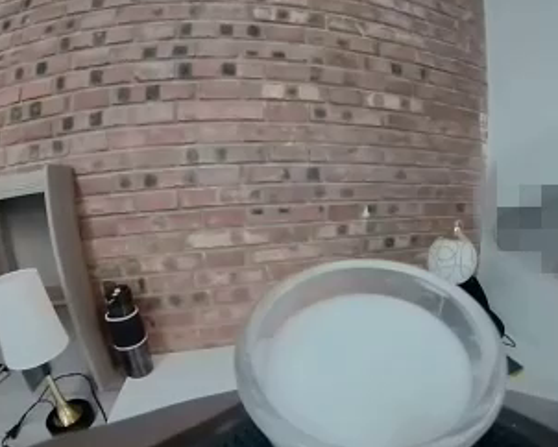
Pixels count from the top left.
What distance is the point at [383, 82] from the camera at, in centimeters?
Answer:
About 80.0 centimeters.
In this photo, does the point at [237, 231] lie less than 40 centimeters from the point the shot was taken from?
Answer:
No.
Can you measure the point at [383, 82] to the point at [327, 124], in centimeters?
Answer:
About 23.8 centimeters.
